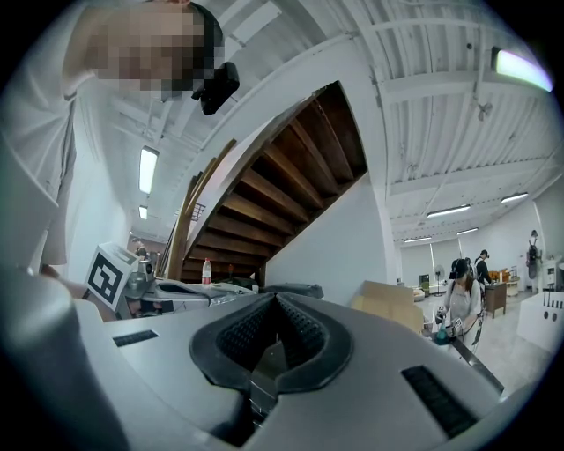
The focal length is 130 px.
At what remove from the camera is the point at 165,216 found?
3108 millimetres

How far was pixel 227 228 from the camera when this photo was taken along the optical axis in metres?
1.287

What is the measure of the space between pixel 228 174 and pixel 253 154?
0.295 m

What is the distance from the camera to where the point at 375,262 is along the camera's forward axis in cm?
129.8

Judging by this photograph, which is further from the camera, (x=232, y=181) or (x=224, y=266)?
(x=224, y=266)

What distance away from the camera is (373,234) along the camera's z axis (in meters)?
1.393

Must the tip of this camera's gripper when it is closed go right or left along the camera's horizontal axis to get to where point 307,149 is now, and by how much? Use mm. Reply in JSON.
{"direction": "right", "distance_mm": 222}

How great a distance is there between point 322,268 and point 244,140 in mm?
1674

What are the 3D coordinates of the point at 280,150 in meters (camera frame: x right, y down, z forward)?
(-0.008, -0.632, 1.043)

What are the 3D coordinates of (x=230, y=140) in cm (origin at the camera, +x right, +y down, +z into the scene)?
(-46.8, -77.0, 105.4)

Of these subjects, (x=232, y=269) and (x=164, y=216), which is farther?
(x=164, y=216)

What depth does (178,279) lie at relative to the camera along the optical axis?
45.87 inches

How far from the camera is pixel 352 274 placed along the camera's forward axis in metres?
1.402

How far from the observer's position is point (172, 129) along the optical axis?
32.37 inches

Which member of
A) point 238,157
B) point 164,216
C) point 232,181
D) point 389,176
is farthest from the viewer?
point 164,216

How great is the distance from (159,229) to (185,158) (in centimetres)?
453.4

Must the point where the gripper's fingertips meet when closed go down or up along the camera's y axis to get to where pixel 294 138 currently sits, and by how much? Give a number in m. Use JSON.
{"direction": "up", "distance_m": 0.723}

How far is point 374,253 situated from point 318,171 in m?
1.122

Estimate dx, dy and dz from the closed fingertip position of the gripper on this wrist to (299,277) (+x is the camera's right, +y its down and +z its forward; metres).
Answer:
(0.251, 0.689, 1.650)

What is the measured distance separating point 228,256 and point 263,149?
1.387 metres

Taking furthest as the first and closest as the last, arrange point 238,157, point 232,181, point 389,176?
point 389,176, point 238,157, point 232,181

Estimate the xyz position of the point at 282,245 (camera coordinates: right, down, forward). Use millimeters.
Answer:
(12, 307, 1928)

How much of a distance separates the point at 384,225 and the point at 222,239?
202.4 cm

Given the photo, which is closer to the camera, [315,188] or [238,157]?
[238,157]

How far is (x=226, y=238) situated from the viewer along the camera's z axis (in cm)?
147.3

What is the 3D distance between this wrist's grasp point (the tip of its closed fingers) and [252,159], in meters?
0.953

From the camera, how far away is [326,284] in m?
1.533
